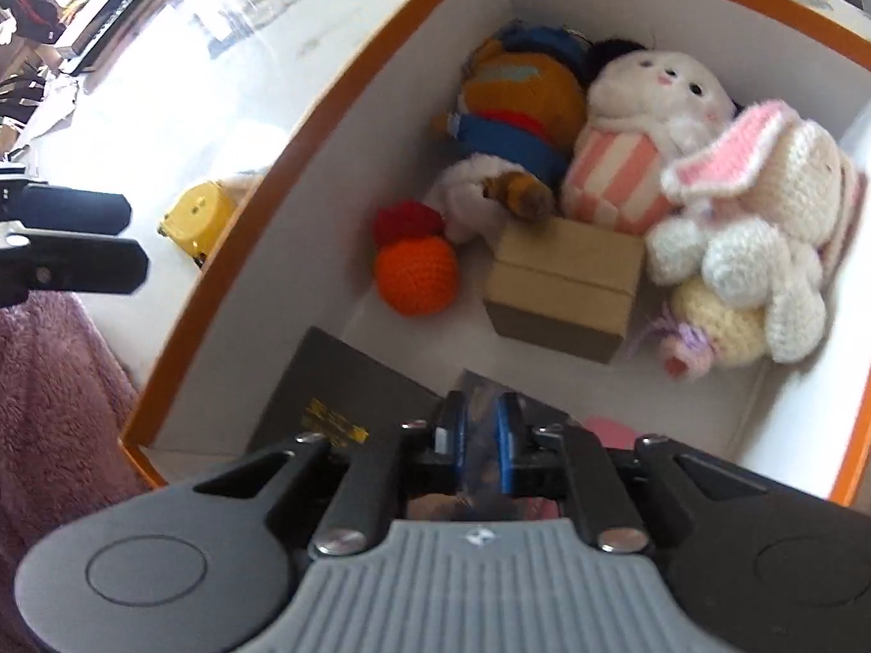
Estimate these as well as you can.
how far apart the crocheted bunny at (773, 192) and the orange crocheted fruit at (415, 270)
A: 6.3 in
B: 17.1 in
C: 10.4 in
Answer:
A
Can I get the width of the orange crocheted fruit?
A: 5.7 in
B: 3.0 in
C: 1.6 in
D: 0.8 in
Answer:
C
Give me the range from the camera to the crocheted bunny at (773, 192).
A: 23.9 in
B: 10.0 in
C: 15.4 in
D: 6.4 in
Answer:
D
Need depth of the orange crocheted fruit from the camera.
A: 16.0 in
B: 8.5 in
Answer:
B
